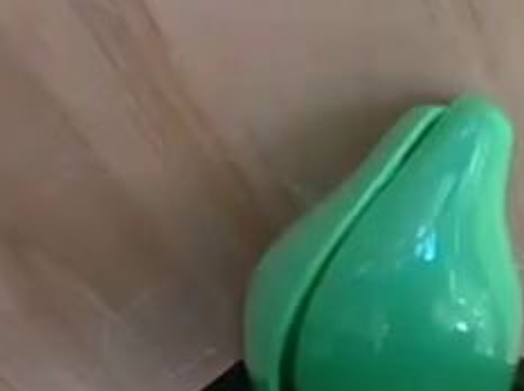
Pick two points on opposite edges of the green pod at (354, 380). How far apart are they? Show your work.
Actual size: about 3.2 cm
Edges: (250, 380), (513, 380)
Size in the image = 513 - 250 = 263 px
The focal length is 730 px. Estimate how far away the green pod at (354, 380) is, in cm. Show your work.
Distance from the camera = focal length * actual size / size in the image = 730 * 3.2 / 263 = 8.9 cm
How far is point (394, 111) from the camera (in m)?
0.087
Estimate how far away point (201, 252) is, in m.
0.100
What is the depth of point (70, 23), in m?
0.078
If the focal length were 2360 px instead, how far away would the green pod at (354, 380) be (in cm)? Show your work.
Distance from the camera = focal length * actual size / size in the image = 2360 * 3.2 / 263 = 28.7 cm
